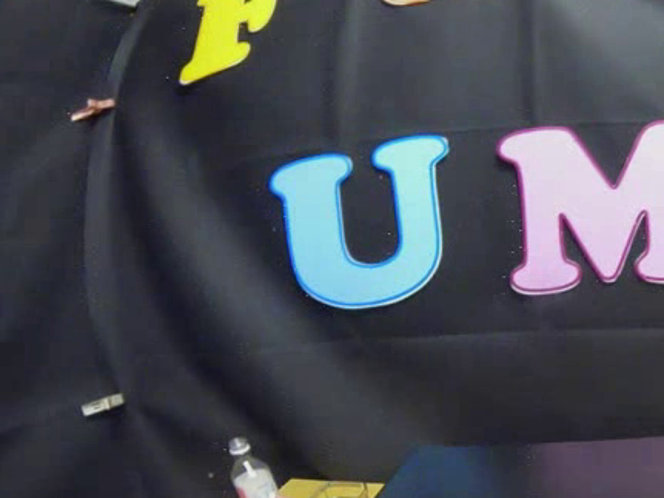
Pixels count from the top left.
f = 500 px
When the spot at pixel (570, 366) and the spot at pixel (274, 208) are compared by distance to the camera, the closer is the spot at pixel (570, 366).
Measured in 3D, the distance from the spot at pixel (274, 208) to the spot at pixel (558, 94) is 54.8 cm.
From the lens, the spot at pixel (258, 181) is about 98.2 cm away.
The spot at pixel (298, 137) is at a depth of 95.3 cm.
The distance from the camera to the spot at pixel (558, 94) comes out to 76.7 cm.
